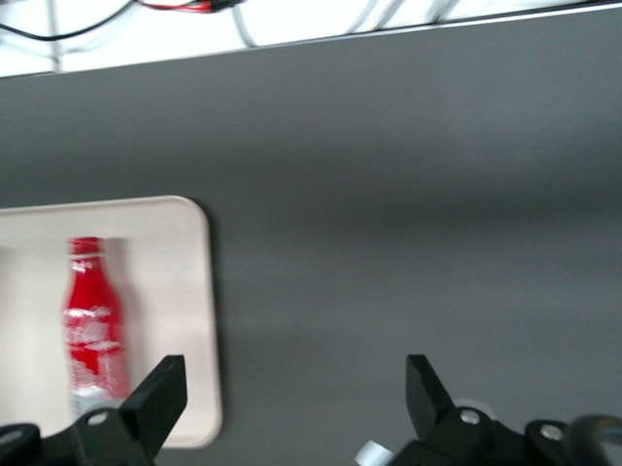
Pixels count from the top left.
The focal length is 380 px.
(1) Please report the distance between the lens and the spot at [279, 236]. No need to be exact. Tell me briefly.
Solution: From the lens, the spot at [279, 236] is about 392 millimeters away.
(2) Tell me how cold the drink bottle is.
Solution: I can't tell the bottle's temperature from a photo.
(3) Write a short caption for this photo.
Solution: A red bottle lies on a pale tray on a grey surface, with black gripper fingers in the foreground.
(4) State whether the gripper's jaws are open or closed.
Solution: The gripper's jaws are open, with a wide gap between them.
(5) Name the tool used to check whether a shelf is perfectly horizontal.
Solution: A spirit level
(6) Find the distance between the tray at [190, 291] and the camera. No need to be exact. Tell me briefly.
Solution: Along the camera's viewing axis, the tray at [190, 291] is 404 millimeters out.
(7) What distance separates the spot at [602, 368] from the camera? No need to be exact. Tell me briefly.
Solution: The camera is separated from the spot at [602, 368] by 360 millimeters.
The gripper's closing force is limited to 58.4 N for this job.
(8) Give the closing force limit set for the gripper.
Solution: The closing force limit is 58.4 N.
